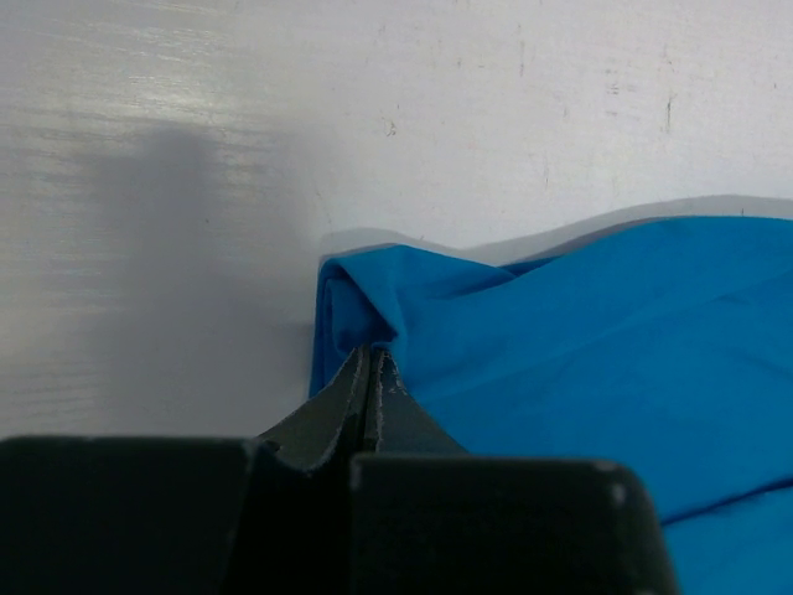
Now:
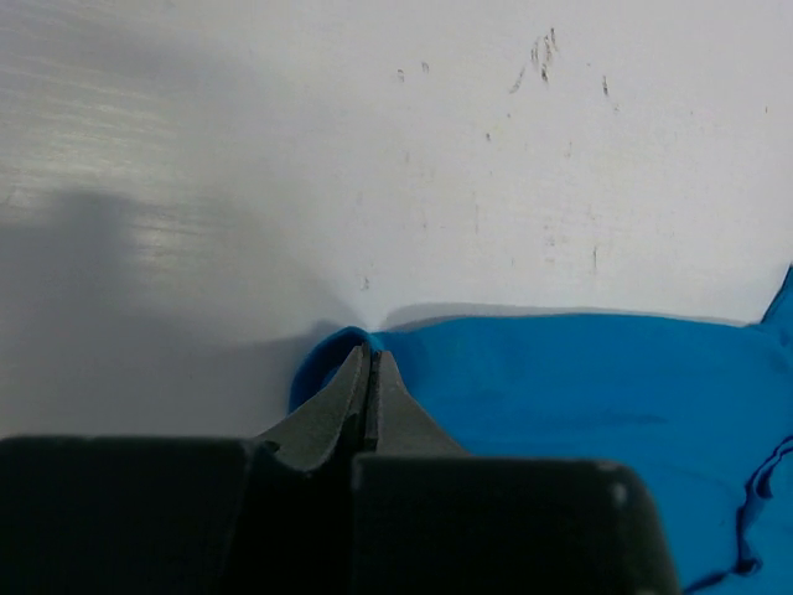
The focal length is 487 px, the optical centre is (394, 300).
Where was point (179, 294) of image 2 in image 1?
[185, 131]
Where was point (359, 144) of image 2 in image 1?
out of view
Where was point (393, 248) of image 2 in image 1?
[422, 89]
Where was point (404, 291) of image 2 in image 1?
[436, 140]
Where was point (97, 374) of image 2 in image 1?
[110, 214]
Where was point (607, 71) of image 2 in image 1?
out of view
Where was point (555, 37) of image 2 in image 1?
out of view
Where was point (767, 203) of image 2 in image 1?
out of view
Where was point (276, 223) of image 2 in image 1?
[287, 55]
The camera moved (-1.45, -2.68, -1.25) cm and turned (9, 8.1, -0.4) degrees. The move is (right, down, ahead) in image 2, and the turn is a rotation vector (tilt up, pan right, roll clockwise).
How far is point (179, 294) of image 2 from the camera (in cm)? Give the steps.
Match in image 1: (185, 131)
Lens distortion: small
Without the rotation = (185, 131) rotated by (-9, -8.1, 0.4) degrees = (110, 202)
Shift in y = 202 - 294 = -92 px
Pixels from centre = 202 - 300 = -98 px
Depth = (focal length · move down - pixels from centre · move ahead) / shift = (487 · (-2.68) - (-98) · (-1.25)) / (-92) = (-1305.16 - 122.5) / (-92) = -1427.66 / (-92) = 15.5 cm
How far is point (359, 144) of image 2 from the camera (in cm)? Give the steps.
Match in image 1: out of view, so can't triangulate
Estimated depth ≈ 18.2 cm
